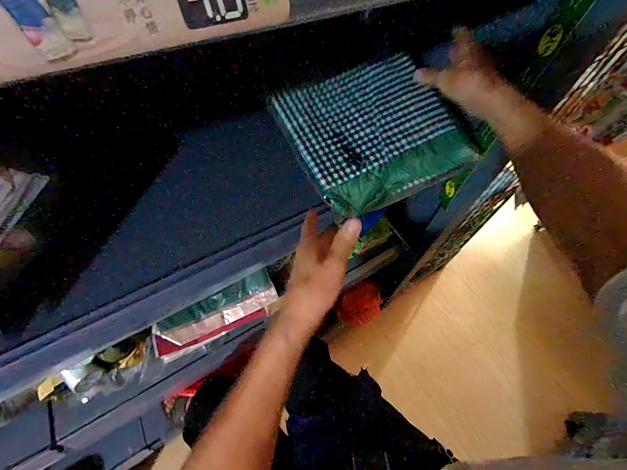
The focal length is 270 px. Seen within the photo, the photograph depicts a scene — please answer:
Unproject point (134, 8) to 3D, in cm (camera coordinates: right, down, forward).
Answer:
(-8.7, -11.0, 13.2)

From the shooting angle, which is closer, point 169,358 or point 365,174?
point 365,174

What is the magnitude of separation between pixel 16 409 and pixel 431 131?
87.6 cm

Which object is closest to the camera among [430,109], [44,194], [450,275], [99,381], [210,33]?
[210,33]

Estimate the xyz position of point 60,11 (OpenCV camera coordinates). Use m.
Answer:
(-0.111, -0.099, 0.120)

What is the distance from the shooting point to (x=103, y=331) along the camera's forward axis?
44.0 centimetres

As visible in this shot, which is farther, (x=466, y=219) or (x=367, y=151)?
(x=466, y=219)

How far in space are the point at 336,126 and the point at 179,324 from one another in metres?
0.486

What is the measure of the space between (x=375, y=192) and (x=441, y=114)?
162mm

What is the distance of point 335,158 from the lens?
0.410 m

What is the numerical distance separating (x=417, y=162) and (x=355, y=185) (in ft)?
0.334

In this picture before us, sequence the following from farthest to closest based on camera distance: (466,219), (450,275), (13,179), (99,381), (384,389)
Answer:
(450,275) > (384,389) > (466,219) > (99,381) > (13,179)

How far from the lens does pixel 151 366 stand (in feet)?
1.871

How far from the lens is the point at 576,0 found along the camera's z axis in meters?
0.320

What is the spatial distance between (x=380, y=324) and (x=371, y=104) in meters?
1.068

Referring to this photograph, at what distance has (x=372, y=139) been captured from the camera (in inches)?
16.55

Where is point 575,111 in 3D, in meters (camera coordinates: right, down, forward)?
(0.518, -0.244, 0.535)

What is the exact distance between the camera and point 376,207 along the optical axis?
39.7 centimetres

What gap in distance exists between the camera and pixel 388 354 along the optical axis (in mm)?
1238

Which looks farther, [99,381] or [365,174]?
[99,381]

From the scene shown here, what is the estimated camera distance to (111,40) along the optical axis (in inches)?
5.28

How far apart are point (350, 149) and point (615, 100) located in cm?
52.9

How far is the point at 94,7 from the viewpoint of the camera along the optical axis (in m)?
0.125
